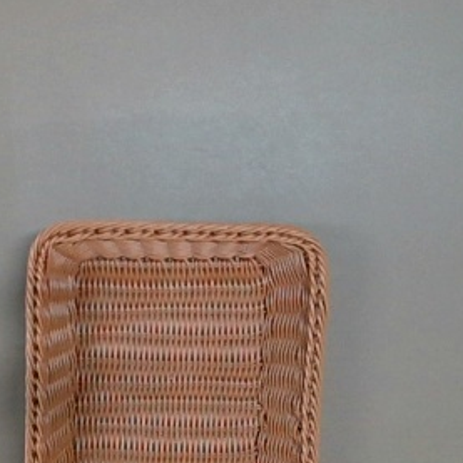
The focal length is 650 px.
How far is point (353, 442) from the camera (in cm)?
59.4
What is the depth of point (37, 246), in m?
0.520
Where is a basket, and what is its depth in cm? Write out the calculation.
Position in the image: (176, 333)
Opposite edges: (28, 421), (317, 423)
Size in the image = sqrt((317 - 28)^2 + (423 - 421)^2) = 289 px
Actual size: about 23.7 cm
Depth = focal length * actual size / size in the image = 650 * 23.7 / 289 = 53.3 cm
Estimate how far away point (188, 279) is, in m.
0.572
